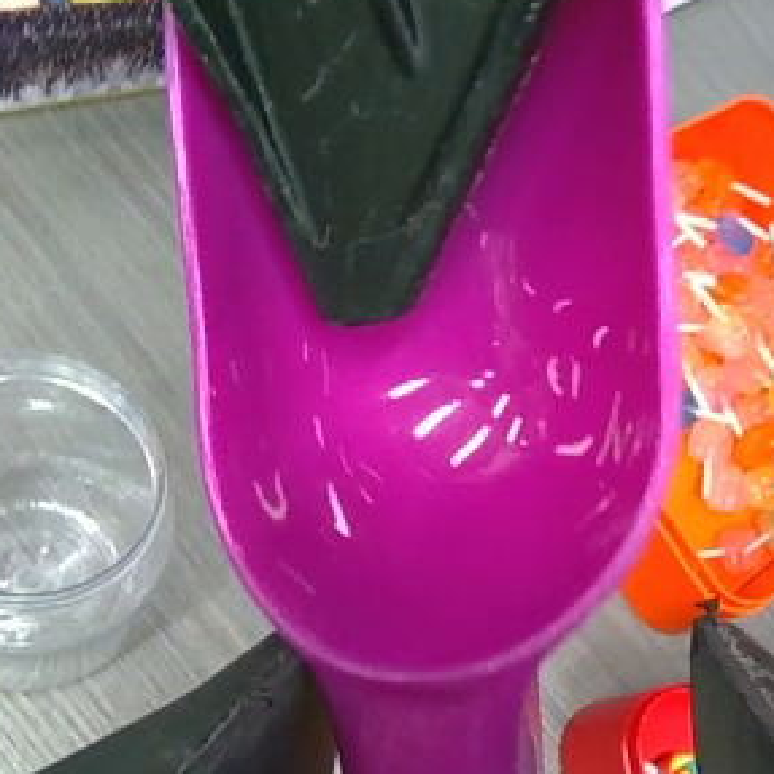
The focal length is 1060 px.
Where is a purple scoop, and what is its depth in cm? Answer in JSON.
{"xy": [438, 481], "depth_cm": 13.7}
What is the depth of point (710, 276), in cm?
49.9
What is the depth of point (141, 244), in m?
0.403
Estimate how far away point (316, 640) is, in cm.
12.0
